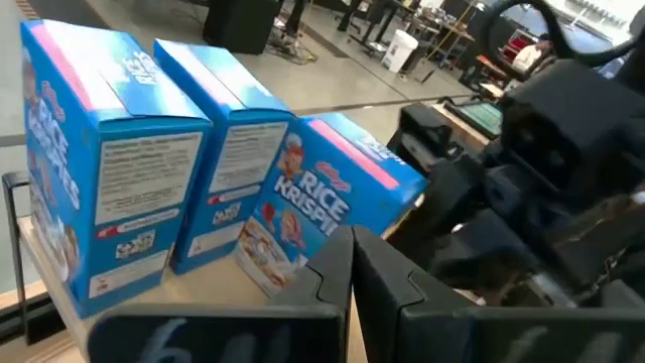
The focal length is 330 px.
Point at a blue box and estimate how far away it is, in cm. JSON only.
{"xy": [249, 115], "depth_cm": 15.1}
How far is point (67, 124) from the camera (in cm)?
11.6
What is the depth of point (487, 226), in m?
0.17
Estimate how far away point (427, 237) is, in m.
0.18
